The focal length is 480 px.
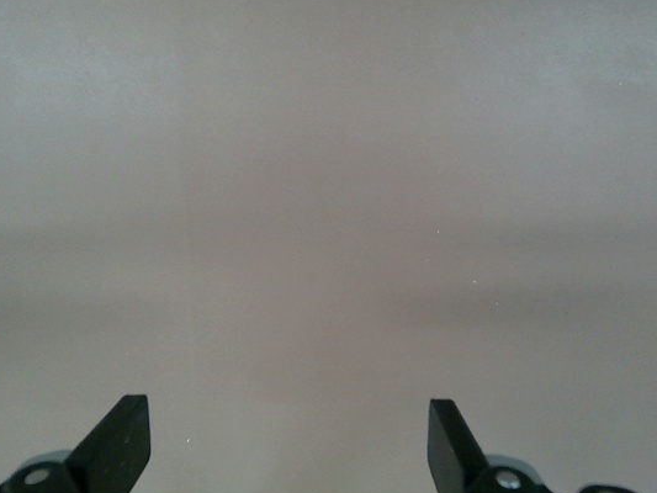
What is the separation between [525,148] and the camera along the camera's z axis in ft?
1.835

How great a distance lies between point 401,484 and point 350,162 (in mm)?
451

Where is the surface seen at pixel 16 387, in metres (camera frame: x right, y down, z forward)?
(-0.409, 0.185, 0.621)

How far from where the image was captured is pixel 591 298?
60.7 cm

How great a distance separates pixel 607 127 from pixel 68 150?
0.632 m

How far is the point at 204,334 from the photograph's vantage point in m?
0.609

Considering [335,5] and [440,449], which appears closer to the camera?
[440,449]

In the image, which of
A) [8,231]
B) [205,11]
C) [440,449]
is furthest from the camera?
[8,231]

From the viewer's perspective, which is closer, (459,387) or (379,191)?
(379,191)

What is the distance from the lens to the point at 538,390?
63.7 cm

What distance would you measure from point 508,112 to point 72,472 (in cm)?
55.3

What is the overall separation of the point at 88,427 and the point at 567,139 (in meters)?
0.712

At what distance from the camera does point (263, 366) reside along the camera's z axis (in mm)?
621

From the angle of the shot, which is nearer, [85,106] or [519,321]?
[85,106]

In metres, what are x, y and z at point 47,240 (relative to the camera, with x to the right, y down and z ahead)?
(-0.342, -0.007, 0.575)

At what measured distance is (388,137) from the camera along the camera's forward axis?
553 millimetres

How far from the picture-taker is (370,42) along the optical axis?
0.527 meters

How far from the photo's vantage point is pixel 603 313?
612 millimetres

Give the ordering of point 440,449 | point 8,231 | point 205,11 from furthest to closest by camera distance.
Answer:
point 8,231 > point 205,11 > point 440,449

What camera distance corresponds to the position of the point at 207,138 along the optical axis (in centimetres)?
54.9

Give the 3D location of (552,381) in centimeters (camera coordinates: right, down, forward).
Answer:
(29.7, 17.9, 63.4)

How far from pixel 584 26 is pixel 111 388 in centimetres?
72.5

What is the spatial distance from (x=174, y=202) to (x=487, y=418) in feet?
1.624
